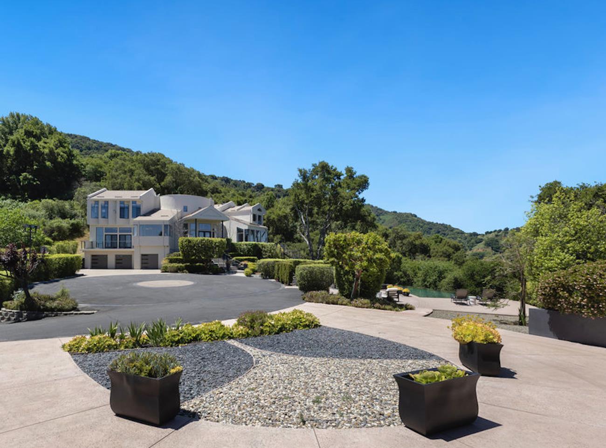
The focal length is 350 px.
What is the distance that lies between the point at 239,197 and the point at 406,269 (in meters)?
43.6

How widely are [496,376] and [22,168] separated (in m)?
80.6

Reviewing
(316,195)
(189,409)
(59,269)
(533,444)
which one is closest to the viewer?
(533,444)

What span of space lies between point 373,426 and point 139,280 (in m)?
24.3

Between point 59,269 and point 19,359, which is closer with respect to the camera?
point 19,359

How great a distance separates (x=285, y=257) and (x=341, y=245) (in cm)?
2844

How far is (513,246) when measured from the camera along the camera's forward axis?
1516cm

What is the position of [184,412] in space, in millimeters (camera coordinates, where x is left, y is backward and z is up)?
(1616, -4707, -2569)

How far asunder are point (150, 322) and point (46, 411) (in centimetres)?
685

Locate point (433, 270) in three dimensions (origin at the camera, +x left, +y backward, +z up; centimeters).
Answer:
(-1538, -4078, -548)

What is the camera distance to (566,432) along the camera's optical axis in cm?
430

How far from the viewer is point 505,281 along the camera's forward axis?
18.0 metres

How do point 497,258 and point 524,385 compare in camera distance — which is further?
point 497,258

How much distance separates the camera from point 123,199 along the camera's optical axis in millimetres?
39281

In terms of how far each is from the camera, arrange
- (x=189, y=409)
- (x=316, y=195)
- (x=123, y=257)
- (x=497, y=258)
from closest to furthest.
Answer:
1. (x=189, y=409)
2. (x=497, y=258)
3. (x=123, y=257)
4. (x=316, y=195)

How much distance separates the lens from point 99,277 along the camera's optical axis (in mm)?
26516

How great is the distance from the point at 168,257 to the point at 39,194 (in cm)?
4817

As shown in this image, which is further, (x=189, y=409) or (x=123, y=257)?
(x=123, y=257)

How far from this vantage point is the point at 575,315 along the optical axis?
10.1m

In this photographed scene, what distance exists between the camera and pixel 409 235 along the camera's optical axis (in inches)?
2876

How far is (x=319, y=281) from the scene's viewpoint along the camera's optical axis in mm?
19125

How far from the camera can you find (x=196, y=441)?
395 centimetres

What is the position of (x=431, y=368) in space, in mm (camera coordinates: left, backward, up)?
(-1689, -4543, -1903)
